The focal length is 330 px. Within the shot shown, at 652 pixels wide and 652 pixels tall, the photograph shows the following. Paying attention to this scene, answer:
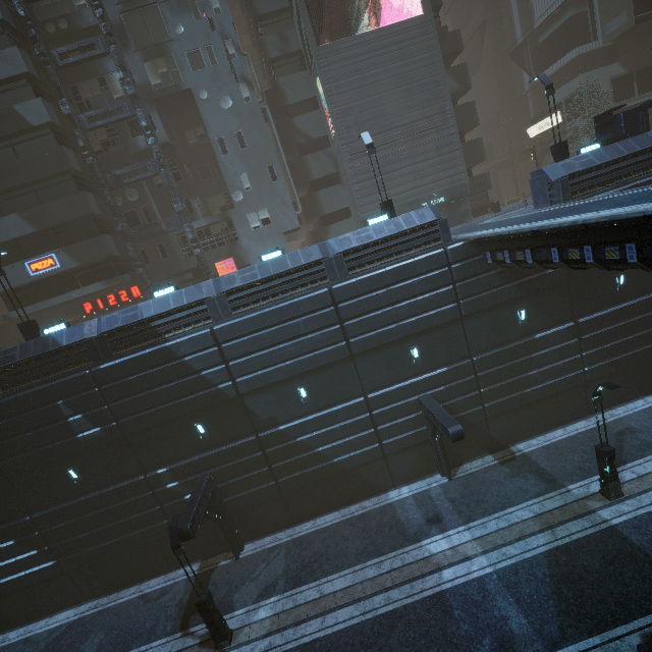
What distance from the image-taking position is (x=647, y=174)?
54.8 feet

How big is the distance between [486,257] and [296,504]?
16.4 meters

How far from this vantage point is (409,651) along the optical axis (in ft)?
36.7

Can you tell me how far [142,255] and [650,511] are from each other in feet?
110

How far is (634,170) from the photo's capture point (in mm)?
16844

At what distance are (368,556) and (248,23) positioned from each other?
42.9 metres

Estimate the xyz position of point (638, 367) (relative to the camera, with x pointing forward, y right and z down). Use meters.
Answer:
(18.58, 17.79, 2.35)

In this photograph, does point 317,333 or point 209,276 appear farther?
point 209,276

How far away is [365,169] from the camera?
2541 cm

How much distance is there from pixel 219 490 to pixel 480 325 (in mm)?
16206

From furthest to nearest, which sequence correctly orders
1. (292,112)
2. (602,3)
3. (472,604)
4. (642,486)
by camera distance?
(602,3)
(292,112)
(642,486)
(472,604)

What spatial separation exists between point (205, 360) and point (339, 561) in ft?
37.4

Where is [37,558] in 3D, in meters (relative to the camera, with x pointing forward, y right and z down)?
(16.81, -14.89, 12.01)

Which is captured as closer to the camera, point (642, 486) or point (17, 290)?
point (642, 486)

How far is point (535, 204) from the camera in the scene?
719 inches

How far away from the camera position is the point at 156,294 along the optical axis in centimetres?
1691

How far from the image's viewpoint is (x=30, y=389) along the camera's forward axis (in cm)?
1542

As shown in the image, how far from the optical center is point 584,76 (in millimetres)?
33844

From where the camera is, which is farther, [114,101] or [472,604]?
[114,101]

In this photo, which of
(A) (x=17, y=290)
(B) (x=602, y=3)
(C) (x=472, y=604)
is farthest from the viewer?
(B) (x=602, y=3)

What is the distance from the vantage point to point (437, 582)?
1301cm

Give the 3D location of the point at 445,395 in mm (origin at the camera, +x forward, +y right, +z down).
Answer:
(17438, 6403, 3733)

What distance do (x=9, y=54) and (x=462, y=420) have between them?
1392 inches
